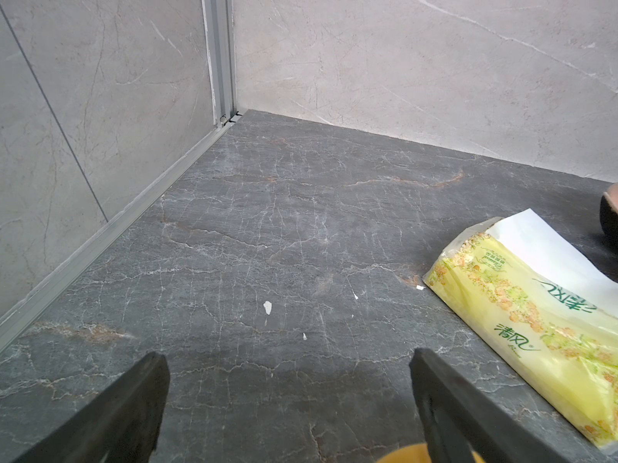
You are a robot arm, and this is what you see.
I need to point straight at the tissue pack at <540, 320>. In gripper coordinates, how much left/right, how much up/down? 15.4 cm to the right, 3.5 cm down
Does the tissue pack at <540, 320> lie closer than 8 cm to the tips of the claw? no
